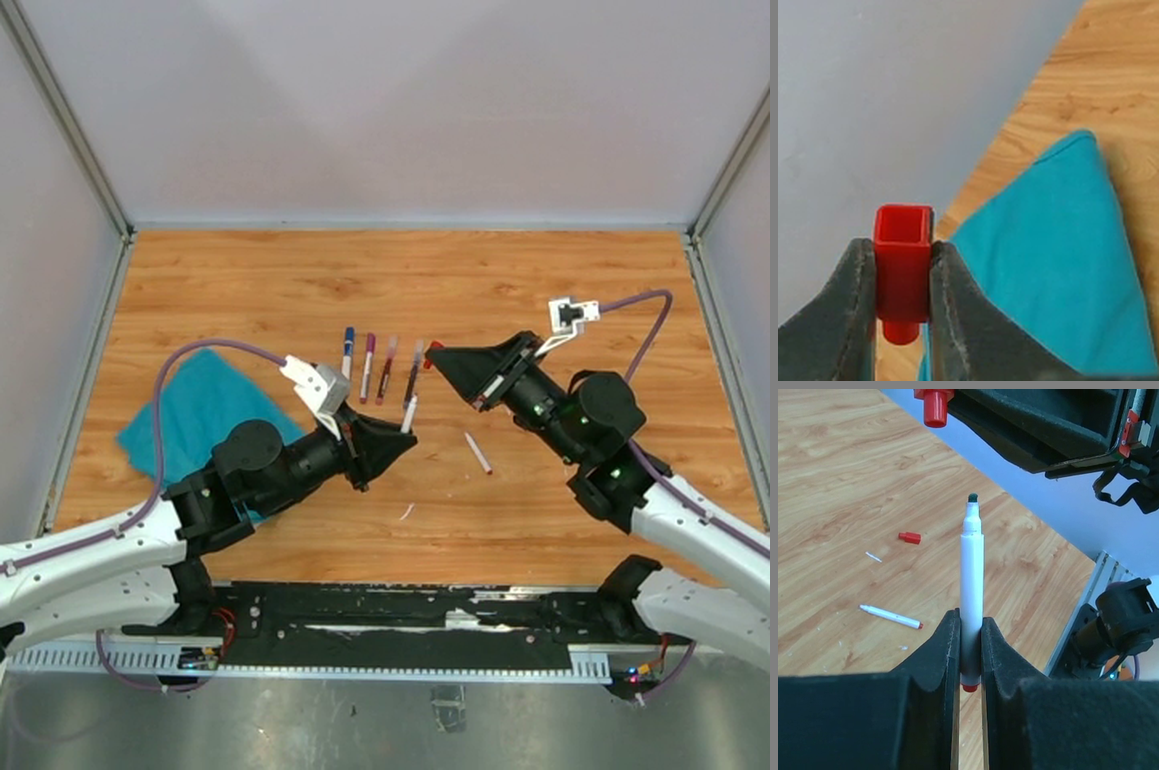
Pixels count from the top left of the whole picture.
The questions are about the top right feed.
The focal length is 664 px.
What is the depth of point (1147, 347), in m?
0.452
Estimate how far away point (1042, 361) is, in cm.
8.3
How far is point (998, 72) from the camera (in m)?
0.870
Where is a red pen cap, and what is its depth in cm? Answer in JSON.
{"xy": [901, 240], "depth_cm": 13.8}
